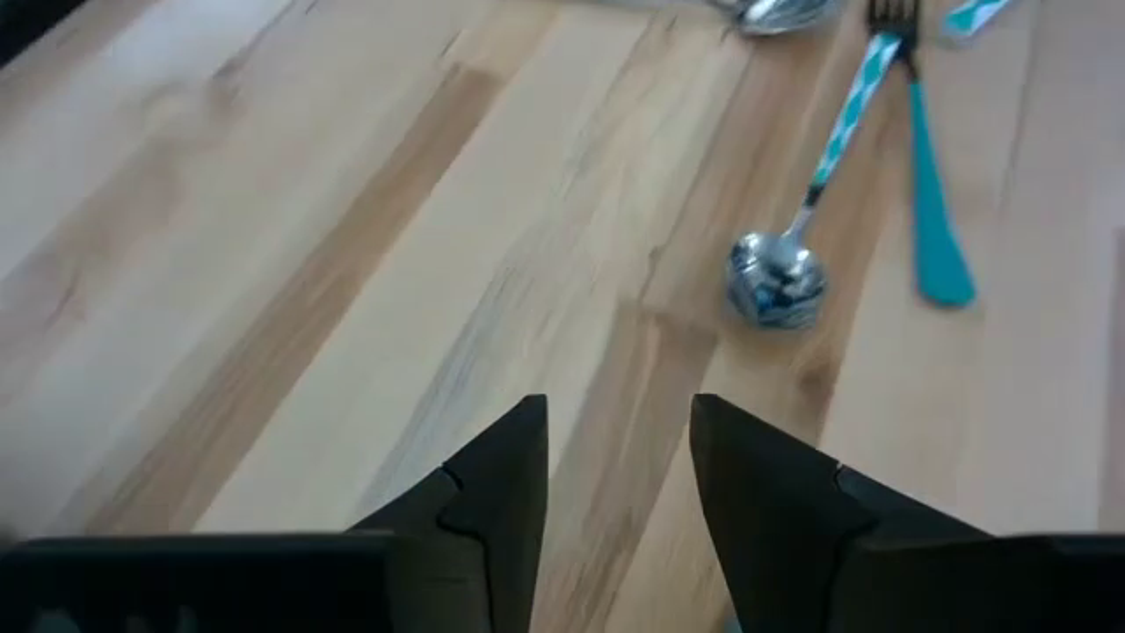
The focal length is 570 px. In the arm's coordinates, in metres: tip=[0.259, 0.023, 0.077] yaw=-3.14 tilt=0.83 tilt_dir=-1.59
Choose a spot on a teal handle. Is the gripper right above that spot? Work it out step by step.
Teal handle: pixel (946, 289)
Where the gripper would land: (594, 501)
Offset right in the image ~ 0.136 m
Offset up in the image ~ 0.078 m
Image right, in the arm's axes = (cos(yaw), sin(yaw)) = (cos(-3.14), sin(-3.14)) = (-1.000, -0.002)
Image up, in the arm's axes = (-sin(yaw), cos(yaw)) = (0.002, -1.000)
Move = offset right * image right + offset up * image up = 0.136 * (-1.000, -0.002) + 0.078 * (0.002, -1.000) = (-0.136, -0.078) m
Target = tip + move = (0.259, 0.023) + (-0.136, -0.078) = (0.123, -0.055) m
Length of the move = sqrt((-0.136)**2 + (-0.078)**2) = 0.157 m
Lined up (within 0.02 m)? 0.157 >= 0.02, so no
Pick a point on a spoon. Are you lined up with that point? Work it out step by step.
Spoon: pixel (776, 271)
Where the gripper would land: (594, 501)
Offset right in the image ~ 0.064 m
Offset up in the image ~ 0.076 m
Image right, in the arm's axes = (cos(yaw), sin(yaw)) = (cos(-3.14), sin(-3.14)) = (-1.000, -0.002)
Image up, in the arm's axes = (-sin(yaw), cos(yaw)) = (0.002, -1.000)
Move = offset right * image right + offset up * image up = 0.064 * (-1.000, -0.002) + 0.076 * (0.002, -1.000) = (-0.064, -0.076) m
Target = tip + move = (0.259, 0.023) + (-0.064, -0.076) = (0.195, -0.053) m
Length of the move = sqrt((-0.064)**2 + (-0.076)**2) = 0.099 m
Lined up (within 0.02 m)? 0.099 >= 0.02, so no
